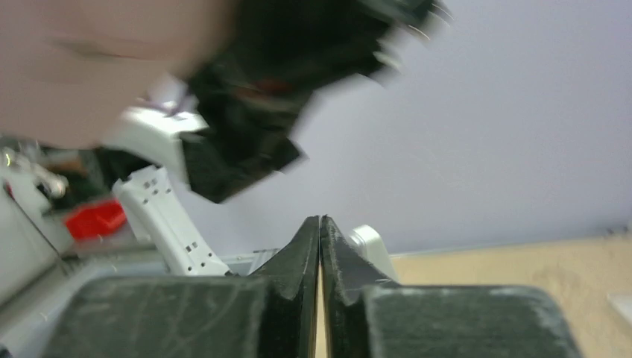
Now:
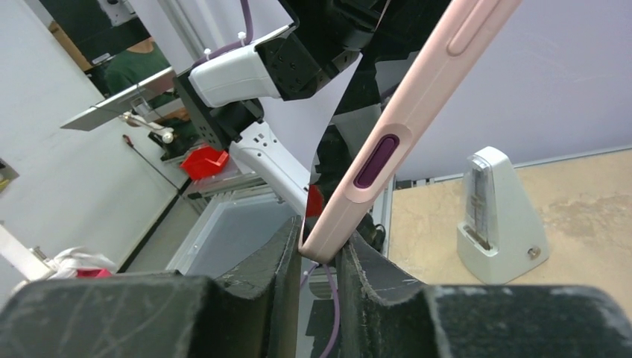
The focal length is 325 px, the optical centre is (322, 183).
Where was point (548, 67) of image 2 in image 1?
[426, 170]
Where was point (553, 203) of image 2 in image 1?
hidden
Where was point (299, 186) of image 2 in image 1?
[181, 245]
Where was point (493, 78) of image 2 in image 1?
[383, 173]
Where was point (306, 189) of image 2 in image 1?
[189, 248]
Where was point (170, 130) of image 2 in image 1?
[62, 180]
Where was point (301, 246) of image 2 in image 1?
moved
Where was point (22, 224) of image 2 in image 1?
out of view
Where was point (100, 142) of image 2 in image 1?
out of view
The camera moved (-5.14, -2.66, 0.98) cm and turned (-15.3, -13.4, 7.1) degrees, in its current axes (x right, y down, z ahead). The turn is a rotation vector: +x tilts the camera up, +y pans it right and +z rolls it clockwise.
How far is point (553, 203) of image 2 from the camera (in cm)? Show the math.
In image 1: hidden, so can't triangulate
Estimated depth ≈ 54.5 cm
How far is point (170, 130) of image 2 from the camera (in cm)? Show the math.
In image 1: (62, 180)
Lens distortion: small
Without the rotation = (62, 180) rotated by (15.3, 13.4, -7.1) degrees = (161, 122)
Disparity in x = 161 - 170 = -9 px, too small to triangulate
Estimated depth ≈ 154.5 cm
